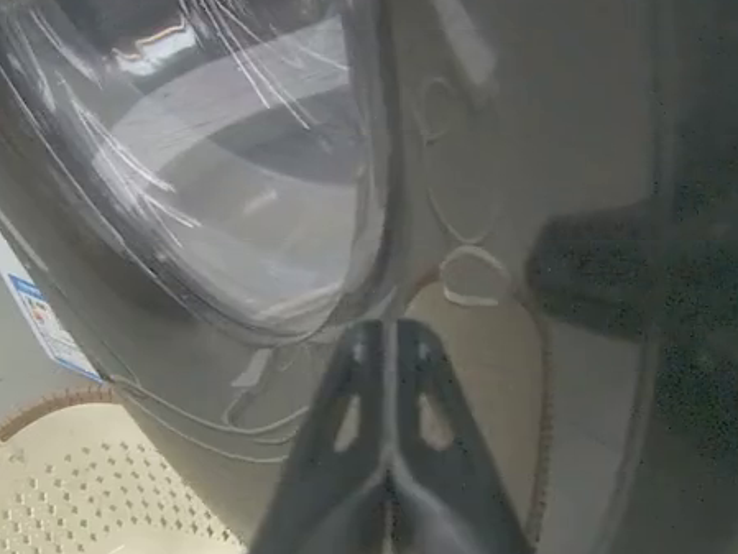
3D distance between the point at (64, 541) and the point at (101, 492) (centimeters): 4
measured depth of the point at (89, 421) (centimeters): 54
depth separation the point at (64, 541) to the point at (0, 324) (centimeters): 24
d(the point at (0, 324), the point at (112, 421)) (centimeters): 34
